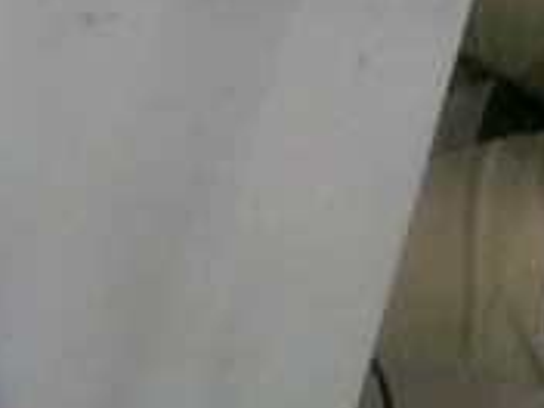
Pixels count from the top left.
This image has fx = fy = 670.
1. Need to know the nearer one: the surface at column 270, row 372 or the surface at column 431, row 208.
Of the surface at column 270, row 372 and the surface at column 431, row 208, the lower depth value goes to the surface at column 270, row 372.
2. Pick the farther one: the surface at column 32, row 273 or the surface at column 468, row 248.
Out of the surface at column 32, row 273 and the surface at column 468, row 248, the one further from the camera is the surface at column 468, row 248.
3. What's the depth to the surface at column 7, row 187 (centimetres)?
From the viewpoint of this photo, the surface at column 7, row 187 is 29.4 centimetres away.
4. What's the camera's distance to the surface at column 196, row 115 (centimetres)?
The distance between the camera and the surface at column 196, row 115 comes out to 30.1 centimetres.
